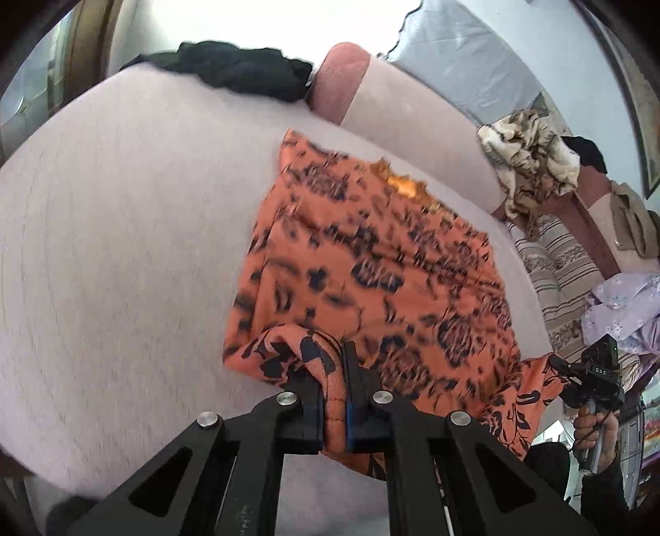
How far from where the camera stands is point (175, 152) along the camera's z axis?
0.246 meters

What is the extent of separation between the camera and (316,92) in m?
0.503

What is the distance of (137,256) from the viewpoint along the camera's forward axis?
0.168 metres

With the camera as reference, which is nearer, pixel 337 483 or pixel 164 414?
pixel 164 414

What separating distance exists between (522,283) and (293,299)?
2.246 feet

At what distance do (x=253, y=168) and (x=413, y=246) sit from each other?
0.772 ft

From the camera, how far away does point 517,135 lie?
567mm

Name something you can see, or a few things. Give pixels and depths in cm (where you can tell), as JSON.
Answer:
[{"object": "black garment", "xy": [243, 71]}, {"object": "pale cushion", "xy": [123, 227], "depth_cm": 17.2}, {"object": "orange floral garment", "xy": [371, 268], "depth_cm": 26.3}]

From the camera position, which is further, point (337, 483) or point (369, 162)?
point (369, 162)

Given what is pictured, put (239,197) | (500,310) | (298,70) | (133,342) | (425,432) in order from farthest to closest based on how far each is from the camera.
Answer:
(298,70)
(500,310)
(239,197)
(133,342)
(425,432)

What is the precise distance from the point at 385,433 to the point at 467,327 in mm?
282

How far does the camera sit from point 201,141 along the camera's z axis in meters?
0.278

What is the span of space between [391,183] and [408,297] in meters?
0.253

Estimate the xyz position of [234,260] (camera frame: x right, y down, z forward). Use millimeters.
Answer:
(-84, -20, 213)

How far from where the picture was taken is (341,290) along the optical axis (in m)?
0.239

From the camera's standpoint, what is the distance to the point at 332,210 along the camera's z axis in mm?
278

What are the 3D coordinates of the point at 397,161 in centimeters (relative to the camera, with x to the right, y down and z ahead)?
(17.0, -30.5, 56.8)

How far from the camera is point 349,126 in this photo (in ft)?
1.814
